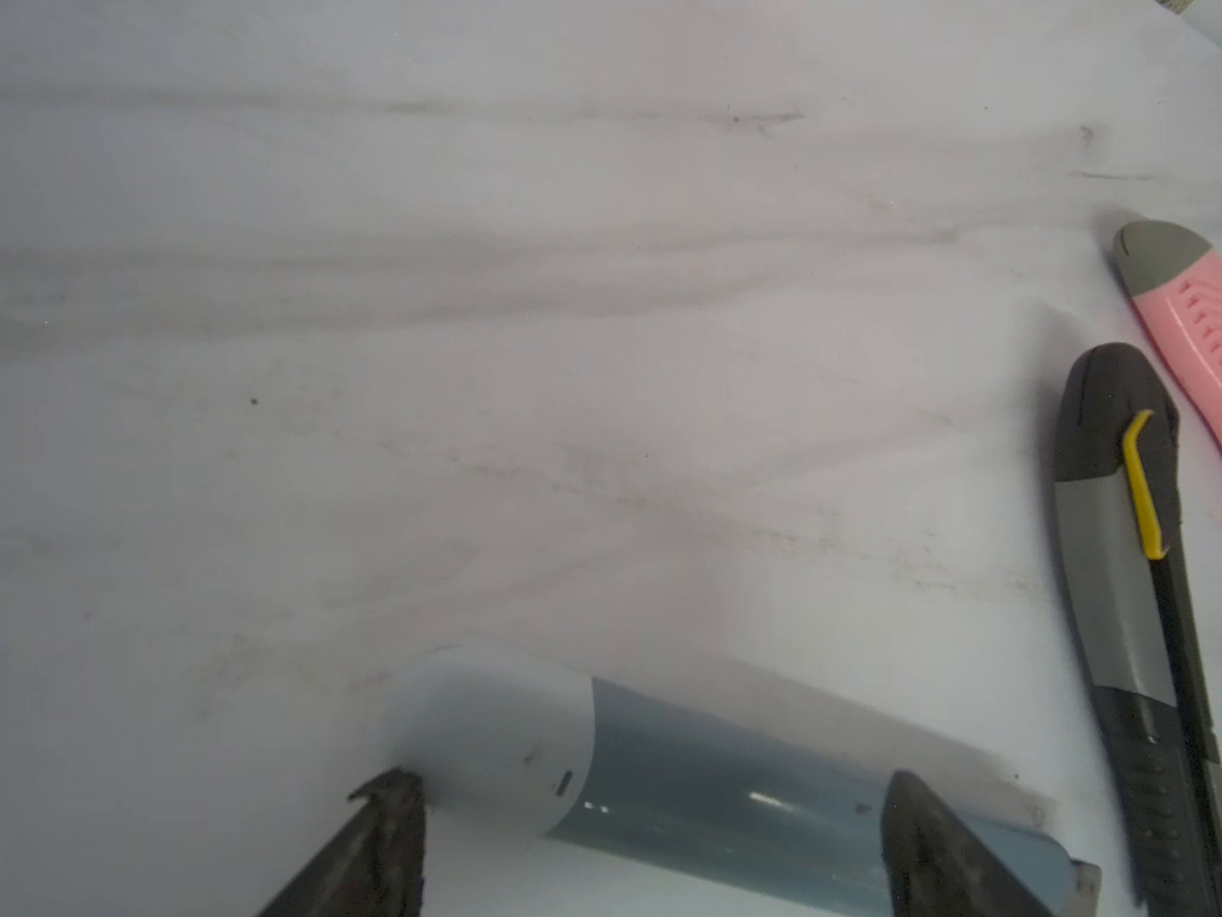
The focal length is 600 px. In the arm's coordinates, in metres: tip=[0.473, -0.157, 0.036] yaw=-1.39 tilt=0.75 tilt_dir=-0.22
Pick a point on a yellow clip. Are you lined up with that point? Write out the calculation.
Yellow clip: pixel (1145, 501)
Where the gripper would land if lowered straight down: (651, 804)
Error right in the picture ≈ 0.127 m
Error up in the picture ≈ 0.053 m
Picture right, in the arm's axes = (cos(yaw), sin(yaw)) = (cos(-1.39), sin(-1.39)) = (0.180, -0.984)
Picture up, in the arm's axes = (-sin(yaw), cos(yaw)) = (0.984, 0.180)
Move = error right · picture right + error up · picture up = 0.127 · (0.180, -0.984) + 0.053 · (0.984, 0.180) = (0.075, -0.115) m
New position = tip + move = (0.473, -0.157) + (0.075, -0.115) = (0.548, -0.272) m
Length of the move = √(0.075² + (-0.115)²) = 0.137 m
Lined up (within 0.02 m)? 0.137 ≥ 0.02, so no
